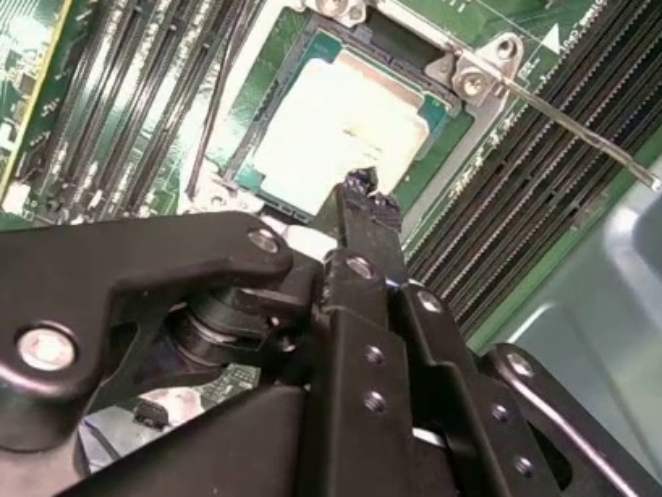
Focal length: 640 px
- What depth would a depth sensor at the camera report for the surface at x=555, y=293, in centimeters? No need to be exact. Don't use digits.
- twenty-two centimetres
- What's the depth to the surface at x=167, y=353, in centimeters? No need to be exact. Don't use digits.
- eleven centimetres
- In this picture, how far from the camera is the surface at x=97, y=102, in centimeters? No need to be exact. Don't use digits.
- nineteen centimetres
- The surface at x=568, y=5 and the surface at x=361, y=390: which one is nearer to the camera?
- the surface at x=361, y=390
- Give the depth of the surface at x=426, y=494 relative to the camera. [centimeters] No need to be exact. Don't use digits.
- eight centimetres
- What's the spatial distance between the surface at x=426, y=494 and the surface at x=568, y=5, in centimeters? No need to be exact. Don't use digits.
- fifteen centimetres
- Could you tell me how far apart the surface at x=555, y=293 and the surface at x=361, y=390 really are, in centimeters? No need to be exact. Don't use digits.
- sixteen centimetres
